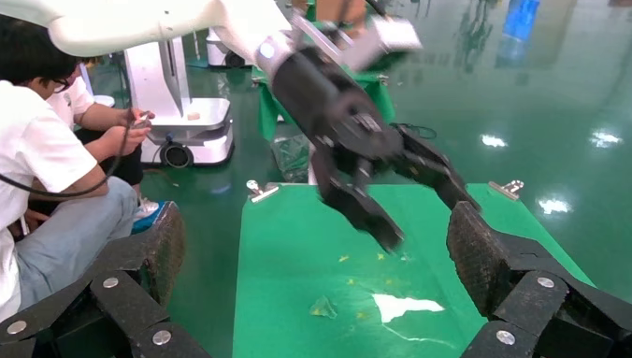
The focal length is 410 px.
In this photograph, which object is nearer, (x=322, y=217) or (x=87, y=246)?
(x=322, y=217)

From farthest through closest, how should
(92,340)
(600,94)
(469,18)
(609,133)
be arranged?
(469,18), (600,94), (609,133), (92,340)

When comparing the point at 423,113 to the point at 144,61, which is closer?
the point at 144,61

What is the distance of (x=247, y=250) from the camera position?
0.755 metres

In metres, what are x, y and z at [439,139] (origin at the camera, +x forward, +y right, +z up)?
(2.843, 0.836, 0.265)

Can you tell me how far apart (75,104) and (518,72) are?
382.0 cm

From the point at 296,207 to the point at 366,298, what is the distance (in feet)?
0.921

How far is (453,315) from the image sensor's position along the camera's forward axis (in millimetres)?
638

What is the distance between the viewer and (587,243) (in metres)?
1.973

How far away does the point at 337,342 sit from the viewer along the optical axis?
586mm

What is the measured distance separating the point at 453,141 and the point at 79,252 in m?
2.410

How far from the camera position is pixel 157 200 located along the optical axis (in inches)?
90.66

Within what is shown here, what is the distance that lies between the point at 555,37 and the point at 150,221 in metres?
4.901

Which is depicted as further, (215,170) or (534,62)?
(534,62)

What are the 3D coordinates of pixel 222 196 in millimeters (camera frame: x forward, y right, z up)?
(2364, -549, -105)

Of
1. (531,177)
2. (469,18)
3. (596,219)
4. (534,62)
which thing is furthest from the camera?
(469,18)

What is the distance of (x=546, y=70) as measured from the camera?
4.004 metres

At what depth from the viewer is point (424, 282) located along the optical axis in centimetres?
69.5

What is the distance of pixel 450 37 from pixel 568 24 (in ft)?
5.422

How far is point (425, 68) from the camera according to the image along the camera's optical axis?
405.5cm

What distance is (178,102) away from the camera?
2357 millimetres

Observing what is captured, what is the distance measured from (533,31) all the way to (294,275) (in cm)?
549.4

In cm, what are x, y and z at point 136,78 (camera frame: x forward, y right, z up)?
(220.4, -99.5, 55.5)
